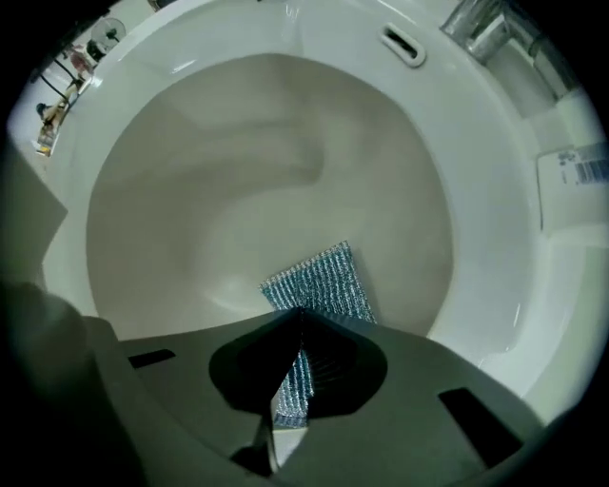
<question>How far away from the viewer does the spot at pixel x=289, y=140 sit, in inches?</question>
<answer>Maybe 4.9 in.</answer>
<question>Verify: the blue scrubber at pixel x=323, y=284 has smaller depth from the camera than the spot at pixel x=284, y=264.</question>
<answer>Yes</answer>
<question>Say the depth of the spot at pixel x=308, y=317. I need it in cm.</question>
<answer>Depth: 9.4 cm.</answer>
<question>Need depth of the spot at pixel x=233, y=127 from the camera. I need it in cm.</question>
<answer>About 11.4 cm from the camera.</answer>
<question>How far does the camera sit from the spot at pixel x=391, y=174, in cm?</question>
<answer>The depth is 9.4 cm.</answer>
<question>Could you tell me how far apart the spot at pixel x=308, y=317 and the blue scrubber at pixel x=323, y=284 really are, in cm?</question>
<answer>Best guess: 3.1 cm.</answer>
